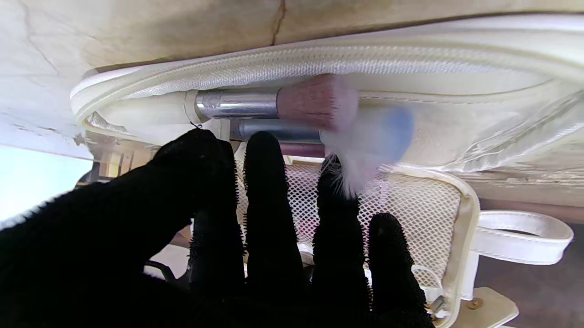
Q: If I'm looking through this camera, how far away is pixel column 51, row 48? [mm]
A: approximately 106mm
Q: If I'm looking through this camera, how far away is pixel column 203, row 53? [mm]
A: approximately 93mm
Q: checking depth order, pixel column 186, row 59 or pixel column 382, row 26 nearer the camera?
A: pixel column 382, row 26
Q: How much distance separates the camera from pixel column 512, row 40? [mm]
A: approximately 63mm
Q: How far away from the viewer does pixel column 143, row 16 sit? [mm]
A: approximately 78mm
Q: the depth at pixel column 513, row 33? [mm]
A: approximately 62mm
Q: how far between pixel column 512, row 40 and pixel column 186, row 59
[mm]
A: approximately 105mm
